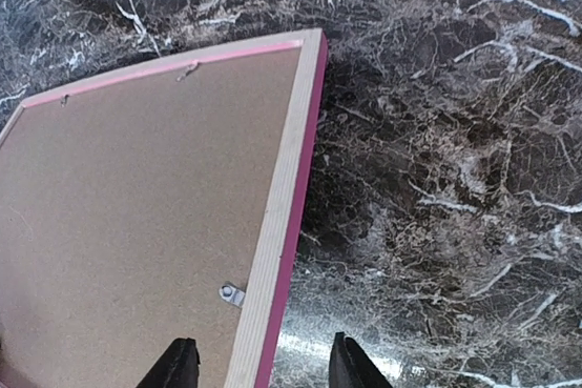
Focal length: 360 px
L/R offset from the jaws to the small metal clip near column 231, row 294 = Left by 0.6 inches
the small metal clip near column 231, row 294 depth along approach from fingertips = 2.5 inches
